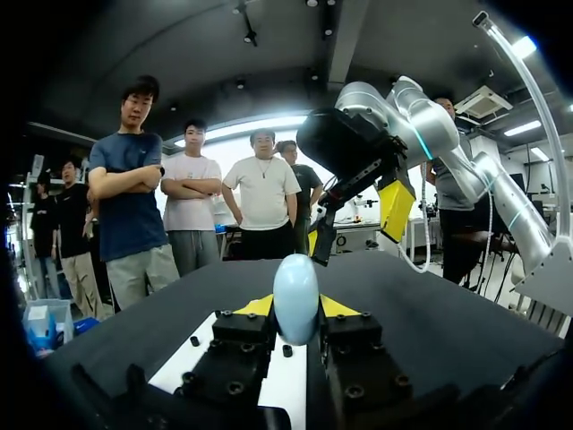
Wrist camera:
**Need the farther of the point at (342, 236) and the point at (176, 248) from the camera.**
the point at (342, 236)

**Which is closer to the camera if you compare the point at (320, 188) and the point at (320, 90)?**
the point at (320, 188)

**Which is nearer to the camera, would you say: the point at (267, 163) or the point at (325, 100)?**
the point at (267, 163)

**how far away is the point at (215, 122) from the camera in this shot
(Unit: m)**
approx. 2.94 m

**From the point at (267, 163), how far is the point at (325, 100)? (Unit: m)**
approx. 2.35 m

